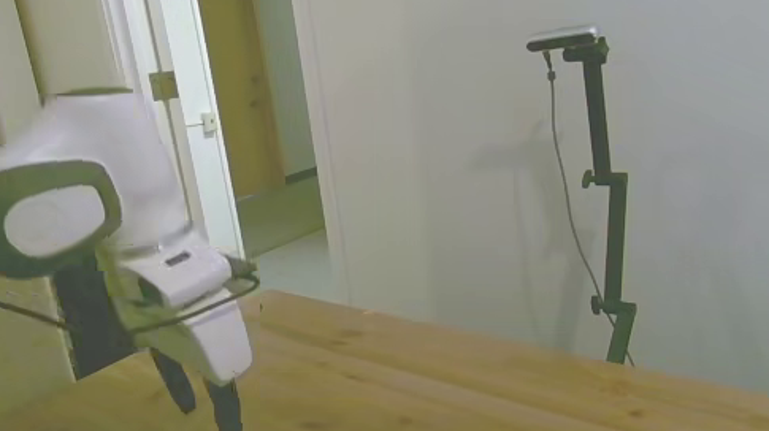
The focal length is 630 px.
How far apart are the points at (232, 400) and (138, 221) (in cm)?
19.6
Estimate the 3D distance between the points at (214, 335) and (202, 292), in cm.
3.8
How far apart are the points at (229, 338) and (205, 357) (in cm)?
2.8
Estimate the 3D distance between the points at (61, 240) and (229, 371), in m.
0.173
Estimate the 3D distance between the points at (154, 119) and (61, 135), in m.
0.075
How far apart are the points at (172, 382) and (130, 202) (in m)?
0.235
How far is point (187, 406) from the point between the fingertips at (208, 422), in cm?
4.0
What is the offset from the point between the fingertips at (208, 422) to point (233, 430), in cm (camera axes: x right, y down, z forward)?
3.4, -0.4, -3.7
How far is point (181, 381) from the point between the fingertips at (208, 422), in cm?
5.3
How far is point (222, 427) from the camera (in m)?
0.598
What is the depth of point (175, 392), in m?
0.661
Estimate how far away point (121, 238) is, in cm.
51.9
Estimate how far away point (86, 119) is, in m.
0.487
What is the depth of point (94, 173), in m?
0.478
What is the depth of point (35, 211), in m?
0.449
